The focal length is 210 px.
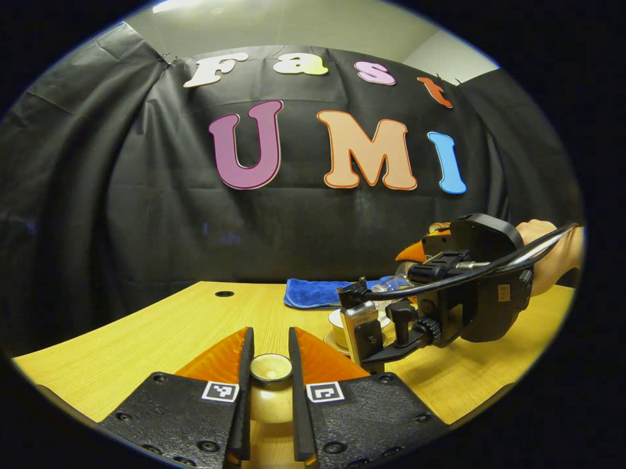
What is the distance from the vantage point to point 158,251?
539 mm

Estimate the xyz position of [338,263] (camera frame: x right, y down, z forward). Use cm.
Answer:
(8.5, 10.5, 67.4)

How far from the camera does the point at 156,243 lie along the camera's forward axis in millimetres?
533

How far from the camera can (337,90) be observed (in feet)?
2.013

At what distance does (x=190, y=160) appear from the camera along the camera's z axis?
1.907 ft

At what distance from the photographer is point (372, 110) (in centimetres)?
62.9

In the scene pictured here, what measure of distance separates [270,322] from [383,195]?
53.5 centimetres

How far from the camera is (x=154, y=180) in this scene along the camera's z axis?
0.520 m

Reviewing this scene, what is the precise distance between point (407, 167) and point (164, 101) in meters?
0.952

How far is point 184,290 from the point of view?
0.509 m

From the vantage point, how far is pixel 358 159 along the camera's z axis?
620 mm

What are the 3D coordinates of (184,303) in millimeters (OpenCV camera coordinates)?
(-295, 187, 402)

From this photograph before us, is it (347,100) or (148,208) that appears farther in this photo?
(347,100)

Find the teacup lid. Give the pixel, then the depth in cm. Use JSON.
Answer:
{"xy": [272, 369], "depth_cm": 9.3}

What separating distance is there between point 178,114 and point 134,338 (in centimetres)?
82.0

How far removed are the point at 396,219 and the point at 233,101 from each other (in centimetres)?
73.5

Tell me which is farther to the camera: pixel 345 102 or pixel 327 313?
pixel 345 102

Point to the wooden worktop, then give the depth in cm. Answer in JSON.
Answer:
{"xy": [162, 333], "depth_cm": 24.1}

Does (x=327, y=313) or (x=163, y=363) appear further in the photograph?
(x=327, y=313)
